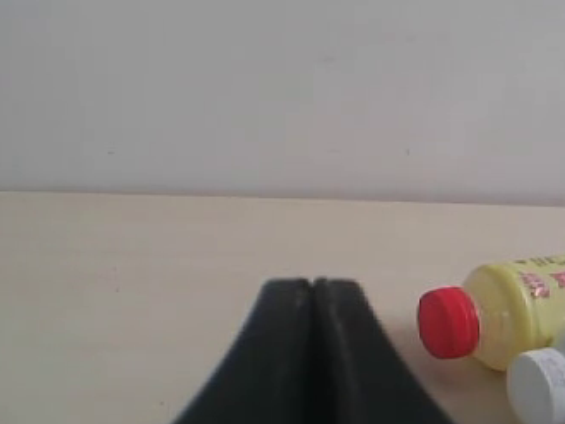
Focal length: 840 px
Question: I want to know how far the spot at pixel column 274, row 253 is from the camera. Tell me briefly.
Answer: Close to 63 cm.

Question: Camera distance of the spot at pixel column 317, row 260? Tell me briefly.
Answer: Roughly 63 cm from the viewpoint.

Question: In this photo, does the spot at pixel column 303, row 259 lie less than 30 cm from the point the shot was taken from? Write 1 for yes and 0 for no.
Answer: 0

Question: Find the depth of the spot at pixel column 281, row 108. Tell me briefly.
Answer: 70 cm.

